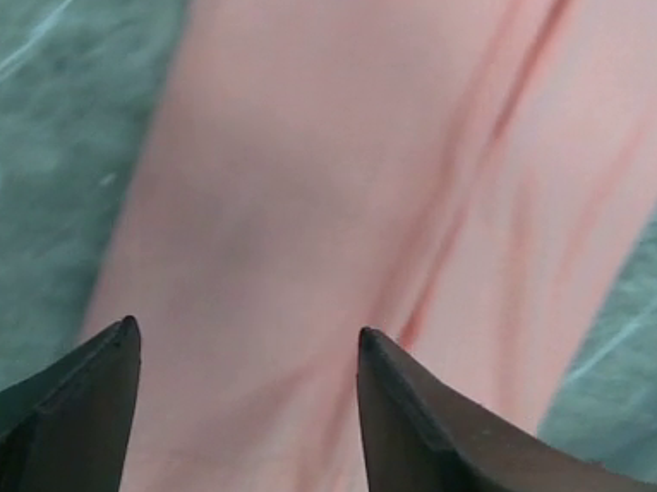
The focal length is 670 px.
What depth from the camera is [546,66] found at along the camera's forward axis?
262 millimetres

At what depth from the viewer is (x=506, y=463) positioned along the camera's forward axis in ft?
0.254

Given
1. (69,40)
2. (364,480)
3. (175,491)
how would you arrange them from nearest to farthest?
(69,40) → (175,491) → (364,480)

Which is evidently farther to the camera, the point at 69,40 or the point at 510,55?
the point at 510,55

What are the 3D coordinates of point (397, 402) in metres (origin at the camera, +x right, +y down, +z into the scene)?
(0.010, 0.023, 0.100)

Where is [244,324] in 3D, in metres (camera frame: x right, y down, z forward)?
(-0.032, 0.030, 0.250)

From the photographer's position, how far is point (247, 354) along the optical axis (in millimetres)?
256

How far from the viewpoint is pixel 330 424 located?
0.289 m

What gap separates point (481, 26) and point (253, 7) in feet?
0.281

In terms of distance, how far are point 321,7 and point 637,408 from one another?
0.293m

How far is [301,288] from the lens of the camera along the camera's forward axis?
0.254 meters

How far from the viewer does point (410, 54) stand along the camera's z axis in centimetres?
23.5

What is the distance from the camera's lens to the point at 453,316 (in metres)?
0.294

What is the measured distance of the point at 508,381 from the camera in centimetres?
32.7

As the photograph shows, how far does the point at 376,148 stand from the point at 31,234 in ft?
0.397

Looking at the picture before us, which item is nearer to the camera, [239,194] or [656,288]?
[239,194]

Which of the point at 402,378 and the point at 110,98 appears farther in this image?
the point at 110,98

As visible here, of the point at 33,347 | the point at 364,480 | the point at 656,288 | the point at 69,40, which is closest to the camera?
the point at 69,40

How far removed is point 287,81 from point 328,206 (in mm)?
49

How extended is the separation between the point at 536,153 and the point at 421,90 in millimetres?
64

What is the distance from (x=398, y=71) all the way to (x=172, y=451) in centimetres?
16.7

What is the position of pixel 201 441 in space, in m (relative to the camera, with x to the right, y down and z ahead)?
(-0.051, 0.078, 0.263)

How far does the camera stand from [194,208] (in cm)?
22.3
